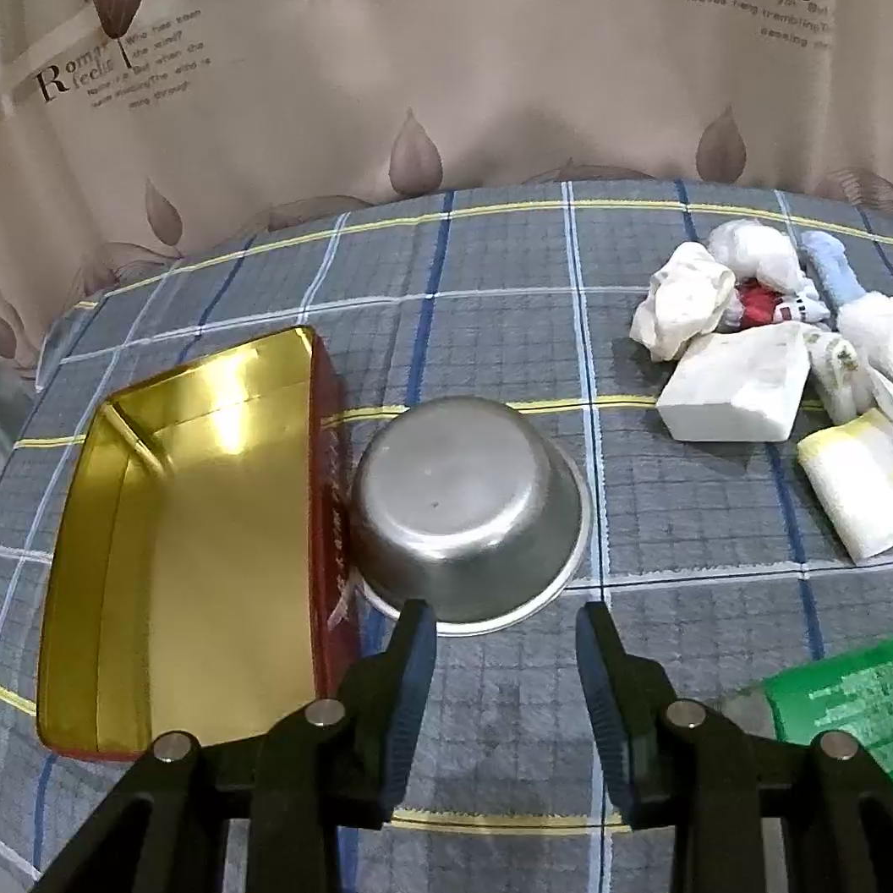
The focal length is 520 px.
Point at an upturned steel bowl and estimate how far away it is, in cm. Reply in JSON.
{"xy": [471, 509], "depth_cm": 21.8}
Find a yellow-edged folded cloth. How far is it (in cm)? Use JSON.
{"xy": [868, 492], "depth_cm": 22.3}
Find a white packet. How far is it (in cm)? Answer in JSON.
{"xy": [737, 386], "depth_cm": 23.5}
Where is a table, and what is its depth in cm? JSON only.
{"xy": [496, 298], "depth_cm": 35.5}
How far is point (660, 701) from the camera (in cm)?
8.1
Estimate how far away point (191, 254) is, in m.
0.462
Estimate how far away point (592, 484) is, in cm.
26.6
